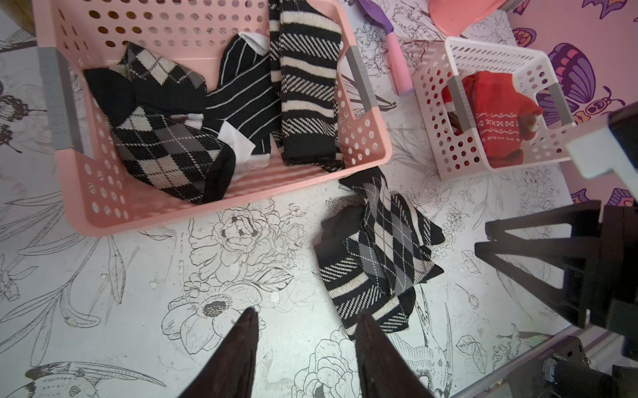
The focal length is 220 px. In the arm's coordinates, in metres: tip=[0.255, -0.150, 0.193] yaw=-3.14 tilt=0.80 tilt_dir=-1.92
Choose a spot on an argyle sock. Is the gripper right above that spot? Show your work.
Argyle sock: pixel (397, 230)
Spot straight below the gripper: (255, 283)
Error right in the image ≈ 0.186 m
Error up in the image ≈ 0.062 m
Image right, in the arm's axes = (cos(yaw), sin(yaw)) = (cos(-3.14), sin(-3.14)) = (-1.000, -0.002)
Image up, in the arm's axes = (-sin(yaw), cos(yaw)) = (0.002, -1.000)
Move = error right · image right + error up · image up = 0.186 · (-1.000, -0.002) + 0.062 · (0.002, -1.000) = (-0.186, -0.062) m
Target = tip + move = (0.255, -0.150) + (-0.186, -0.062) = (0.069, -0.212) m
Distance to move = √((-0.186)² + (-0.062)²) = 0.196 m
Lined up (within 0.02 m)? 0.196 ≥ 0.02, so no
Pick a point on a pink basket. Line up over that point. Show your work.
Pink basket: pixel (85, 29)
Spot straight below the gripper: (255, 283)
Error right in the image ≈ -0.184 m
Error up in the image ≈ 0.227 m
Image right, in the arm's axes = (cos(yaw), sin(yaw)) = (cos(-3.14), sin(-3.14)) = (-1.000, -0.002)
Image up, in the arm's axes = (-sin(yaw), cos(yaw)) = (0.002, -1.000)
Move = error right · image right + error up · image up = -0.184 · (-1.000, -0.002) + 0.227 · (0.002, -1.000) = (0.184, -0.227) m
Target = tip + move = (0.255, -0.150) + (0.184, -0.227) = (0.439, -0.377) m
Distance to move = √(0.184² + (-0.227)²) = 0.292 m
Lined up before moving (within 0.02 m)? 0.292 ≥ 0.02, so no
